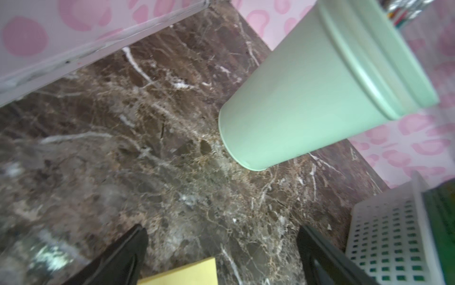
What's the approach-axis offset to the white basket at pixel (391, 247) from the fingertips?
About 50 millimeters.
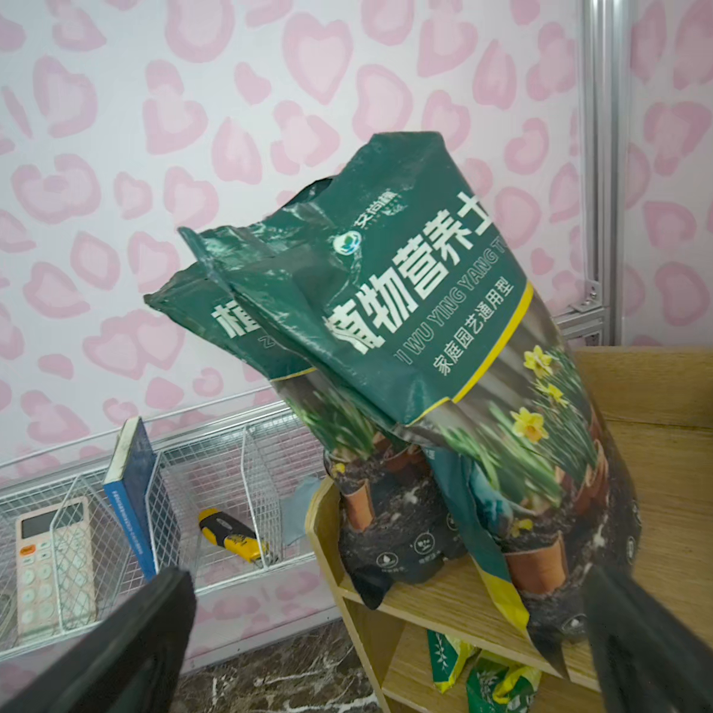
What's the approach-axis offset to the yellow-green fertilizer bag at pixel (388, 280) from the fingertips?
About 175 millimeters.
